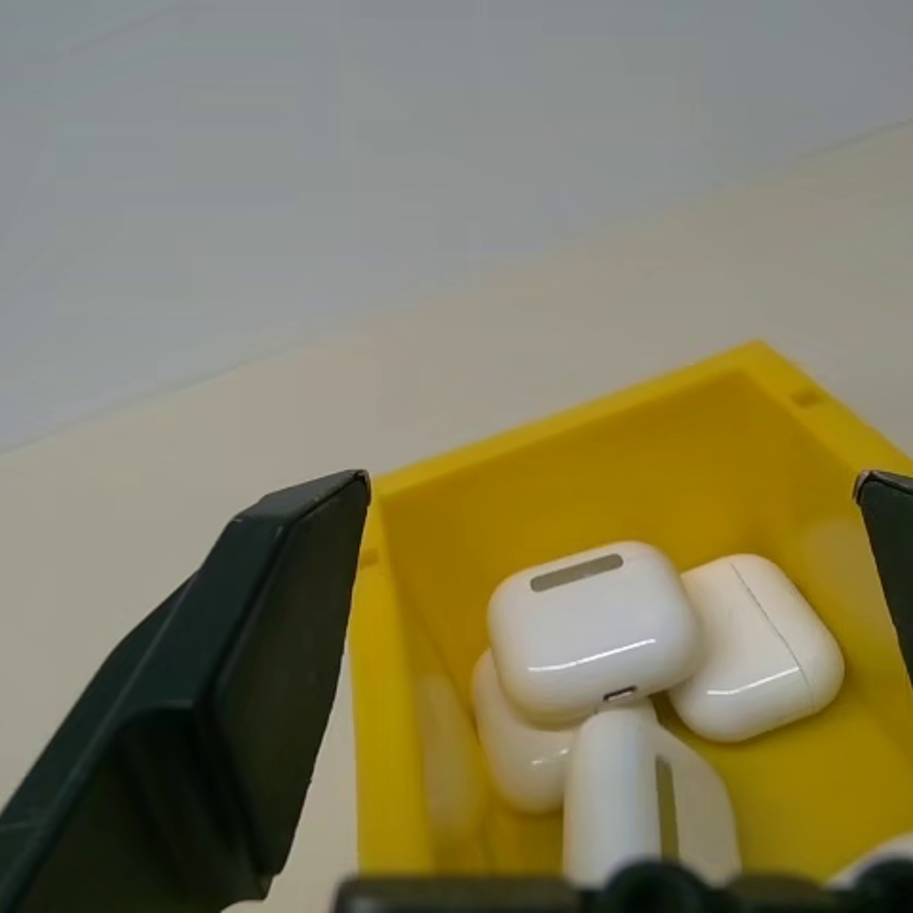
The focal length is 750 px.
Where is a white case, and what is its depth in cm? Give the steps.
Pixel: (594, 628)
Opposite edges: (496, 663), (685, 600)
Size in pixels = sqrt((685 - 496)**2 + (663 - 600)**2) = 199 px
Real size ~ 4.8 cm
Distance from the camera = focal length * real size / size in pixels = 750 * 4.8 / 199 = 18.1 cm
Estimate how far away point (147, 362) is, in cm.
45.5
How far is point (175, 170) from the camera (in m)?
0.413
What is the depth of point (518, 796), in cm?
17.3
